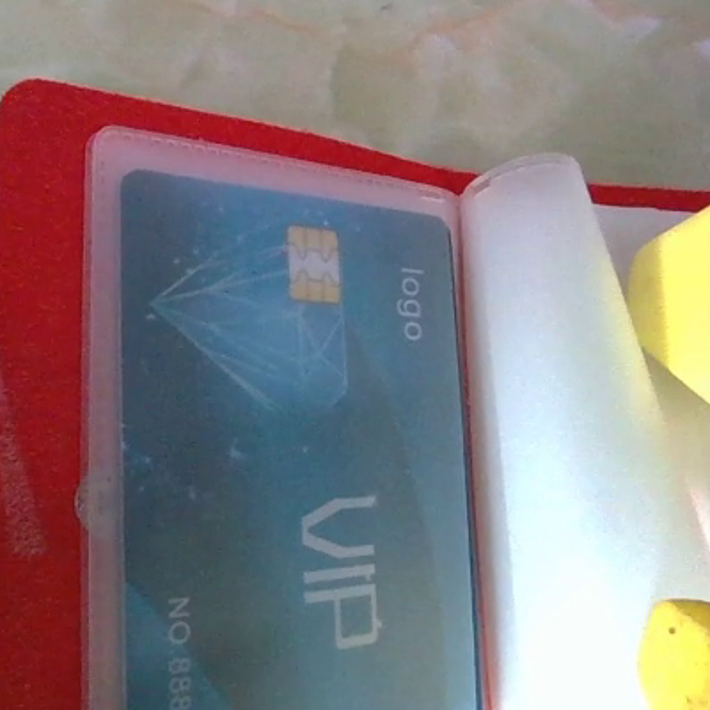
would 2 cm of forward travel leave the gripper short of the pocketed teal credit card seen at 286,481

no

